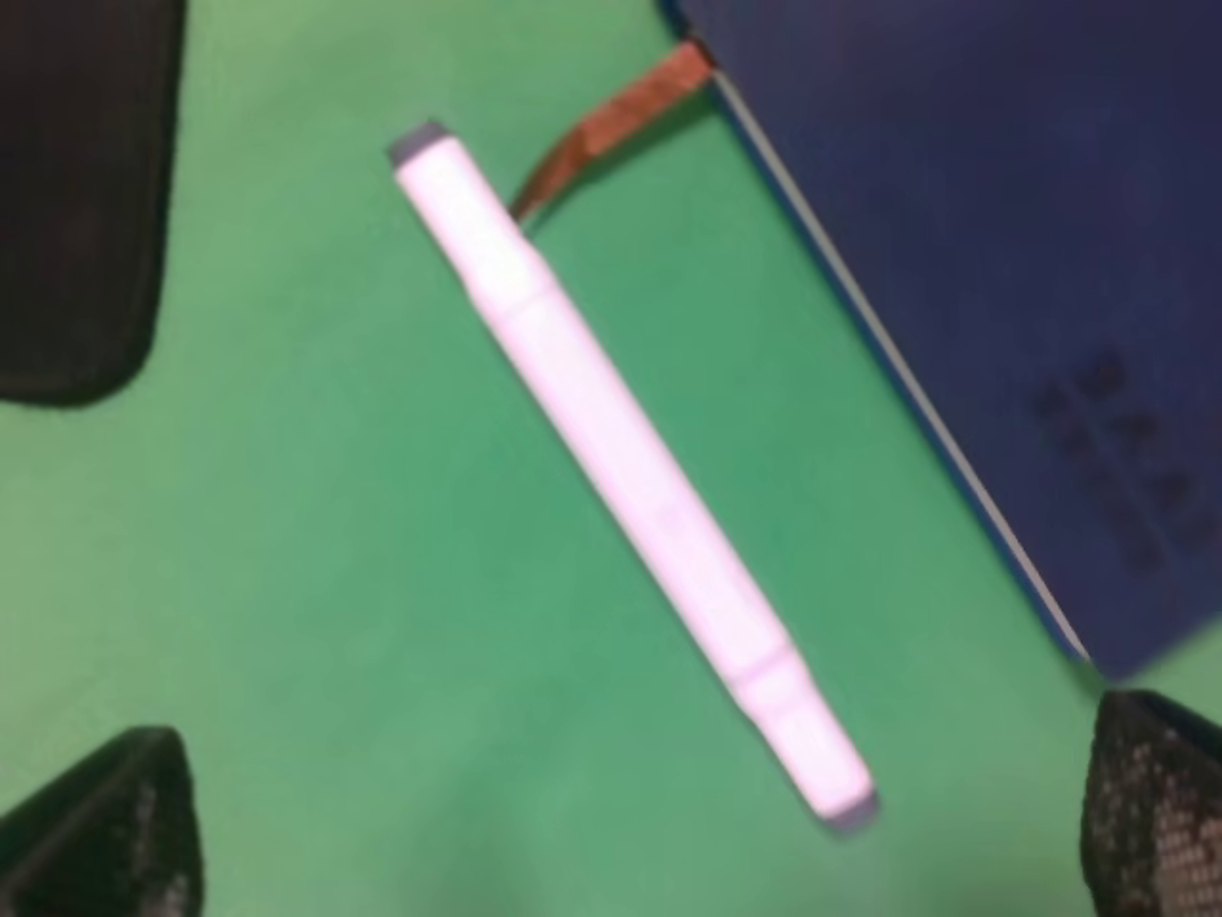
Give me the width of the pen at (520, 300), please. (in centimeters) 1.5
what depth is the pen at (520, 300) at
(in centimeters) 21.4
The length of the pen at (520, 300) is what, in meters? 0.165
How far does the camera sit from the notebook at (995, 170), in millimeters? 220
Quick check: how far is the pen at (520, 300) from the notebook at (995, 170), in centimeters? 9.4
